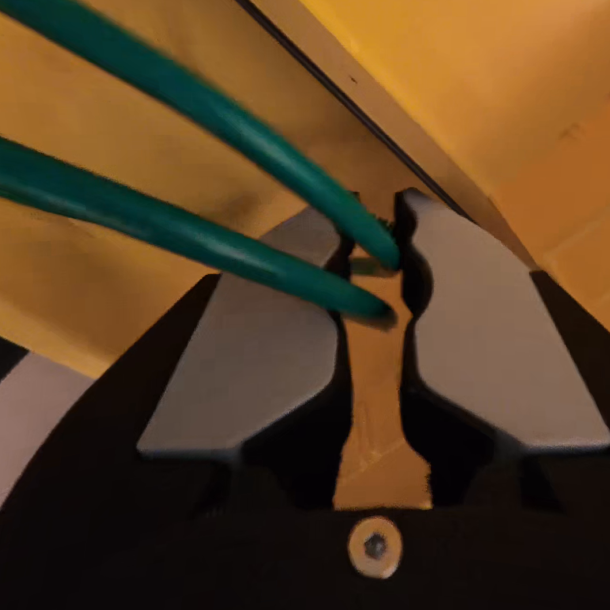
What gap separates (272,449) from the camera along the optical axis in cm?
7.3

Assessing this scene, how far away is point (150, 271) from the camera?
0.734ft

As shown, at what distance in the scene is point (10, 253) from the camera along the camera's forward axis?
186 millimetres

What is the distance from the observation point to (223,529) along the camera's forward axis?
2.33 inches

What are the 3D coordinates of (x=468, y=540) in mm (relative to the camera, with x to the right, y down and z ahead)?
(19, 25, 54)

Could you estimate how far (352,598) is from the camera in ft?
0.171

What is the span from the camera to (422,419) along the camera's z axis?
74 millimetres

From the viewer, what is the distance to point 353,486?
191 mm

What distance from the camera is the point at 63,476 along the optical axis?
0.072 metres

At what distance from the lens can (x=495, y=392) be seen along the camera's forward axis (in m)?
0.071
